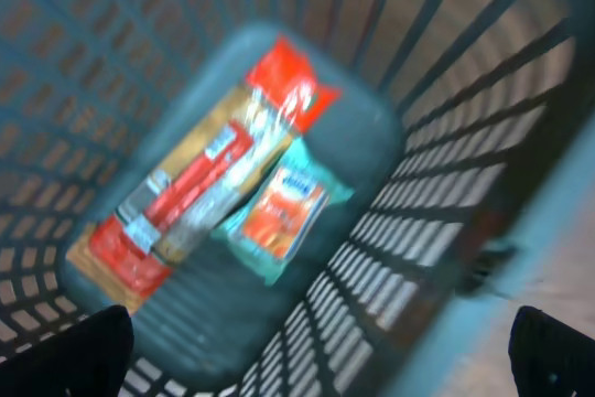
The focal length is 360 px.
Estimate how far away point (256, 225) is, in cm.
33.7
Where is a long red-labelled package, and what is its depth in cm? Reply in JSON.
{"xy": [246, 130], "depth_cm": 35.1}
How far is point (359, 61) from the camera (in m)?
0.350
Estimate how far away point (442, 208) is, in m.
0.202
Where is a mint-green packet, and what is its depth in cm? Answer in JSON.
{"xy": [268, 266], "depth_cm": 35.9}
